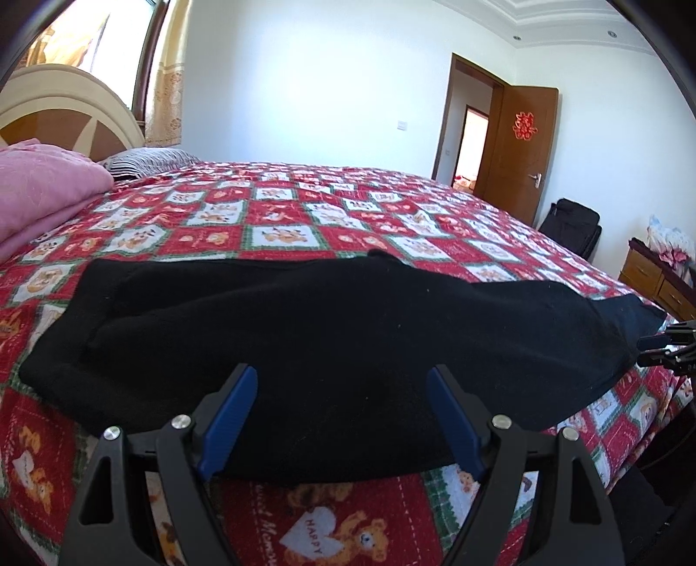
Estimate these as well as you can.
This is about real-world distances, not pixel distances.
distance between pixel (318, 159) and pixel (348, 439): 95.9 inches
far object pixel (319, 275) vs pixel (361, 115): pixel (361, 115)
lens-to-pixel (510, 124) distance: 80.0 inches
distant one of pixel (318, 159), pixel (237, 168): pixel (318, 159)
